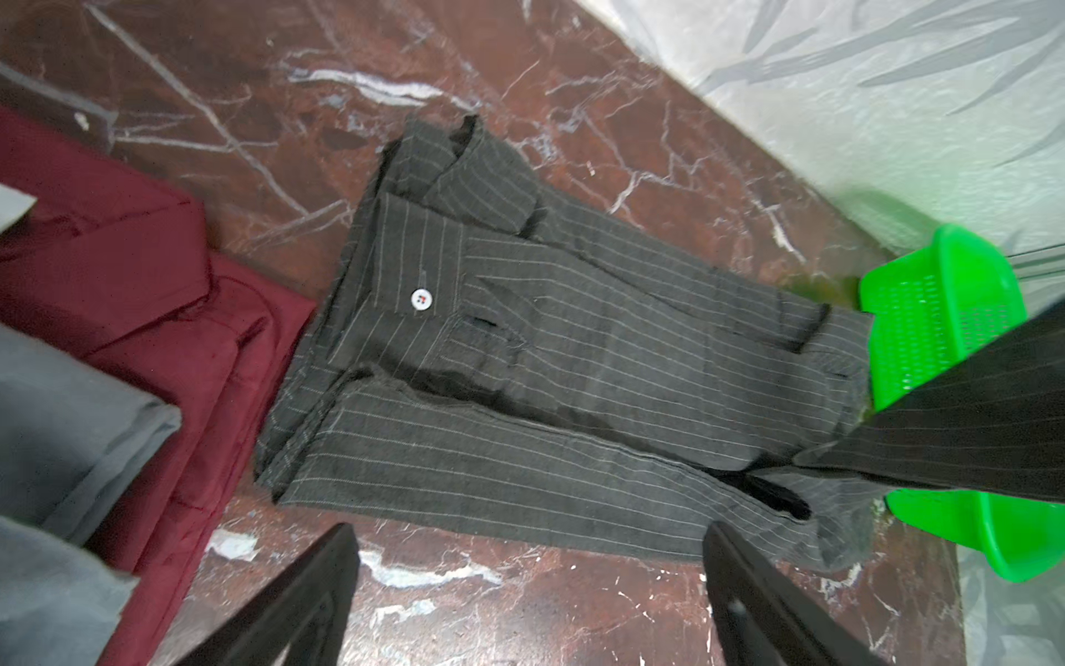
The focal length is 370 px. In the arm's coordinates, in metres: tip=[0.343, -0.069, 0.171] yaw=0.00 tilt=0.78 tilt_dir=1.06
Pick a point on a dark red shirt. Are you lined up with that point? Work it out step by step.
Dark red shirt: at (132, 277)
Where the gripper would land if lowered straight down: (415, 468)
Error right in the image ≈ -0.136 m
Error up in the image ≈ 0.090 m
Image right, in the arm's axes = (cos(yaw), sin(yaw)) = (cos(0.00), sin(0.00)) = (1.000, 0.000)
Image up, in the arm's axes = (-sin(yaw), cos(yaw)) = (0.000, 1.000)
Move = error right × image right + error up × image up = -0.136 × (1.000, 0.000) + 0.090 × (0.000, 1.000) = (-0.136, 0.090) m
New position = tip + move = (0.343, -0.069) + (-0.136, 0.090) = (0.207, 0.021) m
Length of the move = √((-0.136)² + 0.090²) = 0.163 m
Lined up (within 0.02 m)? 0.163 ≥ 0.02, so no
